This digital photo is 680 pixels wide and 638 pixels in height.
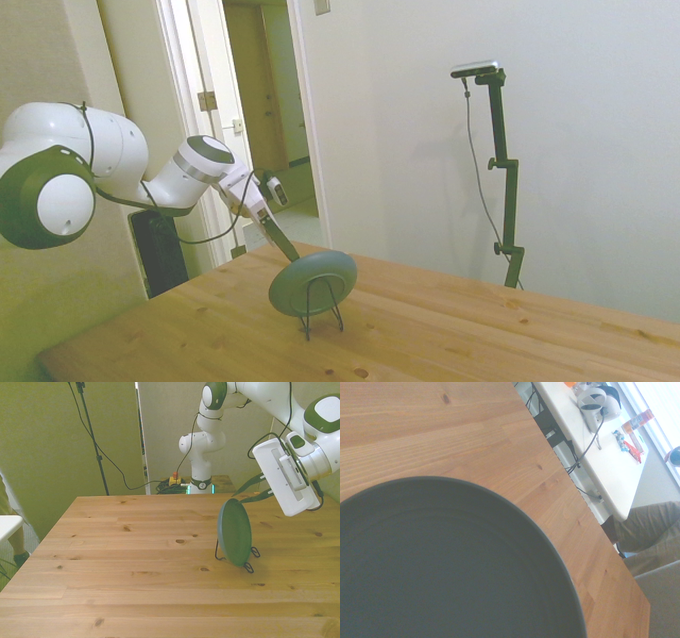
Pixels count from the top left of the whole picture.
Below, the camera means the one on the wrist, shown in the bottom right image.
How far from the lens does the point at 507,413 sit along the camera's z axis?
65.6cm

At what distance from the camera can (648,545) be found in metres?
1.539

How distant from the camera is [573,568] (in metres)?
0.570

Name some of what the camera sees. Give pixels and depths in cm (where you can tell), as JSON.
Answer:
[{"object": "white desk", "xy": [594, 461], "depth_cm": 94.1}, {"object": "plate", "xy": [446, 568]}]

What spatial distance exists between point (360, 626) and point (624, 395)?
2.290 metres

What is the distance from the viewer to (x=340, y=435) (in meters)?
0.320

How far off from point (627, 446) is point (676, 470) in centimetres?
113.4

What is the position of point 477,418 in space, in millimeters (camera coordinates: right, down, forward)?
(-55, -154, 547)

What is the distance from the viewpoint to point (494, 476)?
50.2 centimetres

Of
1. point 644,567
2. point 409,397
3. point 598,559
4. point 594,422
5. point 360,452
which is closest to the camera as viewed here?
point 360,452

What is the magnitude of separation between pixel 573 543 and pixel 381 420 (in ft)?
1.318

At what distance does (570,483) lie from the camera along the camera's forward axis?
0.753 metres

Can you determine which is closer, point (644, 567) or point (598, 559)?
point (598, 559)

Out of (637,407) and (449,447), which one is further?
(637,407)

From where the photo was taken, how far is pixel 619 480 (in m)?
1.058

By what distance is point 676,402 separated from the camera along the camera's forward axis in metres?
2.099

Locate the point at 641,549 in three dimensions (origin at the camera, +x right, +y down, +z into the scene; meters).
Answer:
(0.635, 0.189, 1.571)

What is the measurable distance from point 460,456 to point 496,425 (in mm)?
161
